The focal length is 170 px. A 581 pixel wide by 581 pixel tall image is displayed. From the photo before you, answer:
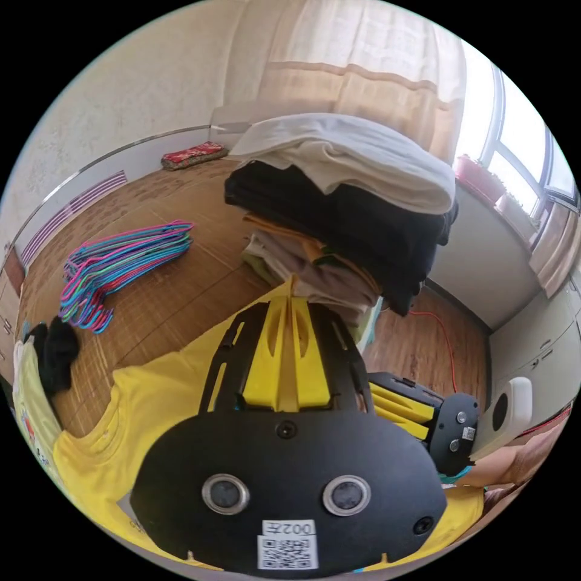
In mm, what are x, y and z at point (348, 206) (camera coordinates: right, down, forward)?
(60, -97, 165)

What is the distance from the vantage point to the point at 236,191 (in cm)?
26.8

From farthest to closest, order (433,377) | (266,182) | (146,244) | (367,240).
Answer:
(433,377) > (146,244) > (266,182) > (367,240)

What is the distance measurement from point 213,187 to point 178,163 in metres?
0.952

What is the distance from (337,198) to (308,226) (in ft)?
0.212

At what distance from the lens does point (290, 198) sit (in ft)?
0.694

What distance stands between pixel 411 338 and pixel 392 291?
1.256m

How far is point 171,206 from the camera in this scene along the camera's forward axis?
67.2 centimetres

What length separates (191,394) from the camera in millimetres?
229

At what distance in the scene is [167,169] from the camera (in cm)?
119.4

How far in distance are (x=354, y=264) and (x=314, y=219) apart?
3.54 inches

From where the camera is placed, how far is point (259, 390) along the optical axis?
0.063 metres

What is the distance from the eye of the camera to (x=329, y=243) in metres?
0.224

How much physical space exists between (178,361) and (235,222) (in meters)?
0.527

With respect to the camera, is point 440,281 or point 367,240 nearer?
point 367,240

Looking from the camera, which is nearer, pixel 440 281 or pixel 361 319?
pixel 361 319

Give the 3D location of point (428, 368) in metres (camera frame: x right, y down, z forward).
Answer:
(1.008, 0.542, 0.970)

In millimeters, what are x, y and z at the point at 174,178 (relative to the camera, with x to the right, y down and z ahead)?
(-960, -944, 983)

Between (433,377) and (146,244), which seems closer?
(146,244)

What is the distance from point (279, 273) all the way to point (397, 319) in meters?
1.177

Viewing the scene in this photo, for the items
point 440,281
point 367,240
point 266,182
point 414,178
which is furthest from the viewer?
point 440,281

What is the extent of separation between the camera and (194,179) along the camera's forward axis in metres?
0.949

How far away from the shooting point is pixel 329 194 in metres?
0.171
